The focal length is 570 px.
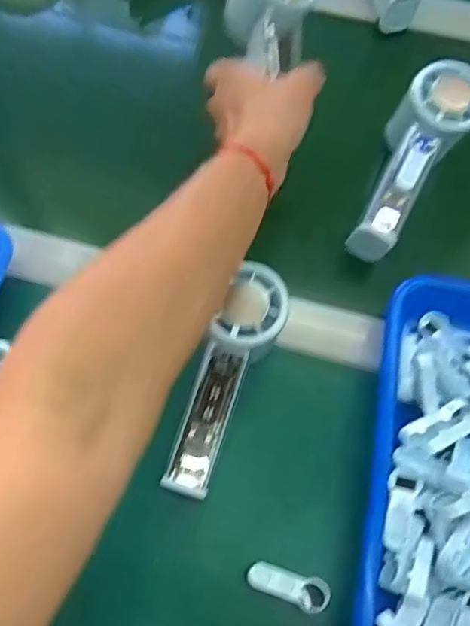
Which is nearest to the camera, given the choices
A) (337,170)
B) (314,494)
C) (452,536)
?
(452,536)

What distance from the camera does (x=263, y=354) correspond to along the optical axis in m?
0.425

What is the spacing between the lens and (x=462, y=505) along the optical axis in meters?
0.347

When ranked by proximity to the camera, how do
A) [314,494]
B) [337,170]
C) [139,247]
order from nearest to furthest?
[139,247], [314,494], [337,170]

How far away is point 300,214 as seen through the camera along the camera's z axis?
657mm

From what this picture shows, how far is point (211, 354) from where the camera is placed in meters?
0.377

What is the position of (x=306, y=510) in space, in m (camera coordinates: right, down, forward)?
(0.049, 0.139, 0.391)

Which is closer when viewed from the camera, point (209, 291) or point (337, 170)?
point (209, 291)

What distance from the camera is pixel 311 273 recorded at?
676 mm

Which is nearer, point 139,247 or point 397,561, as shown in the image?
point 139,247

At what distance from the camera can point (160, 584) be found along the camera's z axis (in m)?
0.372

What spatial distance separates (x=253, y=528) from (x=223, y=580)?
0.041 meters

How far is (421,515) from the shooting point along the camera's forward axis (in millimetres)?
366

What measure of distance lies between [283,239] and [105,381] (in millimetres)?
460

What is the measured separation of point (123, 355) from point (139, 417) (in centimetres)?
2.9

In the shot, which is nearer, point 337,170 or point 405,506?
point 405,506

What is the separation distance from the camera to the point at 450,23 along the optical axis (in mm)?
578

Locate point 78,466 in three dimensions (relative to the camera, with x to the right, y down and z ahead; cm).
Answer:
(-6.0, 5.9, 20.7)

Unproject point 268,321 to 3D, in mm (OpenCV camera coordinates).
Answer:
(20, 7, 375)

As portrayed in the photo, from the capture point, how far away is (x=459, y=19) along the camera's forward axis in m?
0.579

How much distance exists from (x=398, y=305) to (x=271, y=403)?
0.367ft

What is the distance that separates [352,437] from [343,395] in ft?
0.099

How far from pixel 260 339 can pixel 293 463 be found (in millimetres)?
98
